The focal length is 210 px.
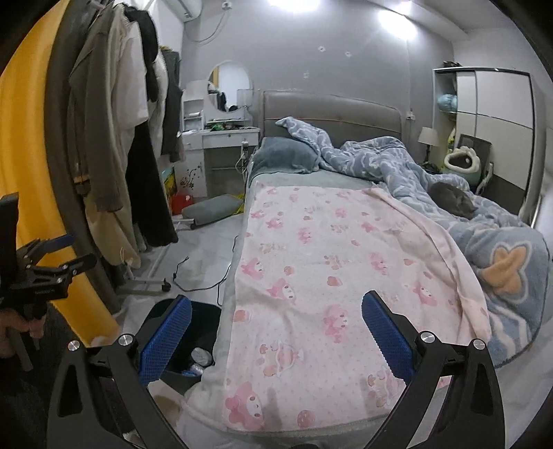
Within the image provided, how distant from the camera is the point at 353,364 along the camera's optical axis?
8.64 inches

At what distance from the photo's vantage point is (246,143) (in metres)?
1.65

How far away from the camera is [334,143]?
178.2 cm

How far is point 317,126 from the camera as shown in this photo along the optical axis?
1734 mm

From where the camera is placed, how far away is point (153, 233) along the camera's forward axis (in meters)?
0.75

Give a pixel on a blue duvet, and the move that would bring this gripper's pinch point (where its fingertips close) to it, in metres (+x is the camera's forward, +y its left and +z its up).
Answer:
[398,163], offset (0.728, -0.585, 0.370)

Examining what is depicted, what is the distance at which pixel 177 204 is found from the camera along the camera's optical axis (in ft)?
5.49

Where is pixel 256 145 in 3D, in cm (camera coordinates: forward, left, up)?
(168.2, 16.2, 73.5)

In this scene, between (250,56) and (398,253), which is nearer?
(398,253)

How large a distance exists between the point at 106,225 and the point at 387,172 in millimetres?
1124

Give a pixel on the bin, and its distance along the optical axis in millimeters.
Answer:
[204, 320], 550 millimeters

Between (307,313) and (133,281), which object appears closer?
(307,313)

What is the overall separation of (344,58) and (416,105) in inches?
40.44

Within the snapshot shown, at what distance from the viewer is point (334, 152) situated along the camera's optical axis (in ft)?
4.13

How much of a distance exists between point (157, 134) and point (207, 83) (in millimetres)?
1108

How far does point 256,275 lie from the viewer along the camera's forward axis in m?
0.40

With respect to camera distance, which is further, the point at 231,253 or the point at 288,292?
the point at 231,253

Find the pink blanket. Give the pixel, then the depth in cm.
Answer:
(329, 249), 47.2 cm

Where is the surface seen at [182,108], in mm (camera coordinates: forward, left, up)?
(1645, 893, 1189)

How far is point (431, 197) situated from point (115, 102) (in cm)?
132.1
